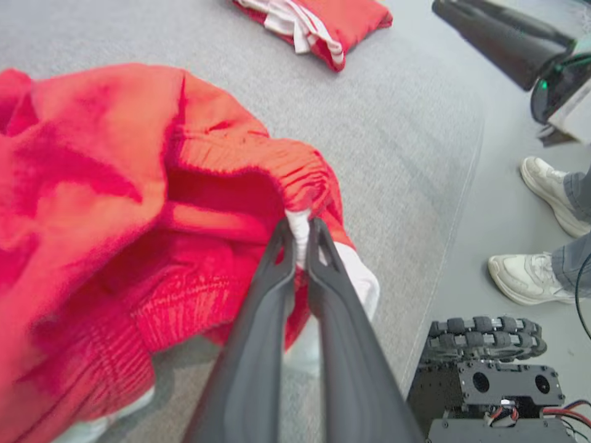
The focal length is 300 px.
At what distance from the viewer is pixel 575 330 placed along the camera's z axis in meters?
0.729

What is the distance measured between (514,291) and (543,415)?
0.313 metres

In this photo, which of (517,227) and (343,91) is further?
(517,227)

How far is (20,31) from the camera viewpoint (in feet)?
0.728

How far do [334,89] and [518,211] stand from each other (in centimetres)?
84.4

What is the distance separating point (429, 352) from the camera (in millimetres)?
440

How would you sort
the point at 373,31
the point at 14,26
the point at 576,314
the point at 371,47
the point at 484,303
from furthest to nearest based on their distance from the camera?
the point at 576,314
the point at 484,303
the point at 373,31
the point at 371,47
the point at 14,26

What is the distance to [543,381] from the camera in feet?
1.413

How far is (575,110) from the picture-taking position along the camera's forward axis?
0.146m

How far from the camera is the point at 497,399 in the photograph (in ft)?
1.294

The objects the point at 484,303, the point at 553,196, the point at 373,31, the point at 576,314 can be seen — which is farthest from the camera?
the point at 553,196

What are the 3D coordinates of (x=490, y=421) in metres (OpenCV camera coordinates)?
(0.265, 0.273, 0.410)

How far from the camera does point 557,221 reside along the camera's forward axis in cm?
89.0

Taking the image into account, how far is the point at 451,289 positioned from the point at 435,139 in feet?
1.540

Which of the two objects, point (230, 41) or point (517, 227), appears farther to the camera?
point (517, 227)

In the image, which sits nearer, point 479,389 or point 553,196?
point 479,389

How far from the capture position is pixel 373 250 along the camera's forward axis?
0.216m

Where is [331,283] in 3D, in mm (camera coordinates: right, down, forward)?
(10, 17, 80)

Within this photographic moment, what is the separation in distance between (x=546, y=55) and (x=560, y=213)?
97.6 centimetres

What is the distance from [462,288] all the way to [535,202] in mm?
472

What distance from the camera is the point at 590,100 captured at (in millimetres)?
140

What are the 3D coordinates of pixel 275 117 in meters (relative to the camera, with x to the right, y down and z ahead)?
(-0.016, -0.084, 0.240)

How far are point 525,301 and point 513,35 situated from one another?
717 millimetres
